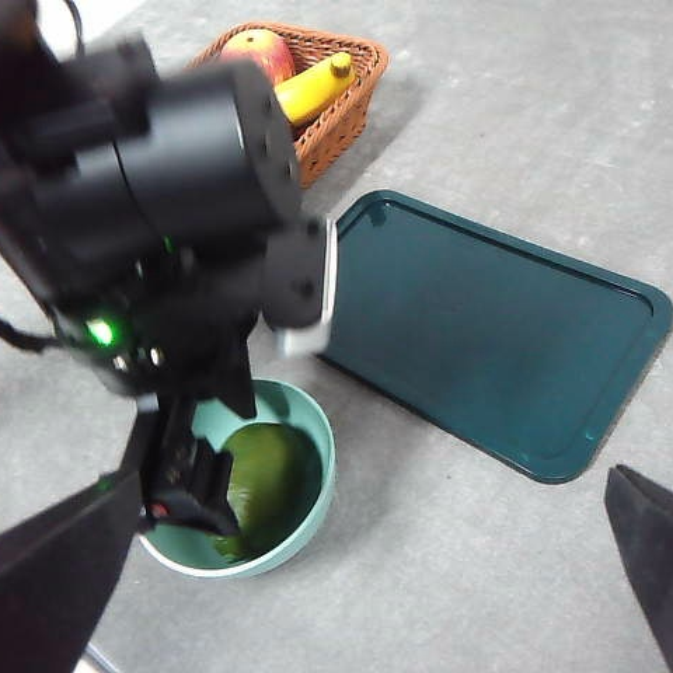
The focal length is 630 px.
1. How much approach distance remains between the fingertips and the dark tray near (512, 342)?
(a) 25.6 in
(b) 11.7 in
b
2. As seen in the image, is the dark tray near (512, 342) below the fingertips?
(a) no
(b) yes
a
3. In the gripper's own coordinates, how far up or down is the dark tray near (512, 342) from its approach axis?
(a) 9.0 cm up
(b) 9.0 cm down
b
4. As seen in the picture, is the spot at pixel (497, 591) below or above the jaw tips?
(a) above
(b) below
b
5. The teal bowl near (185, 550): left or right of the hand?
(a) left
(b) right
a
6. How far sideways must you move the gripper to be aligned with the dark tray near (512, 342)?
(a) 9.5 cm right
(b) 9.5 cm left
a
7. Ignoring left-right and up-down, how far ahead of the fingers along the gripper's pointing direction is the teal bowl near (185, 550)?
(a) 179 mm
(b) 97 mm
a
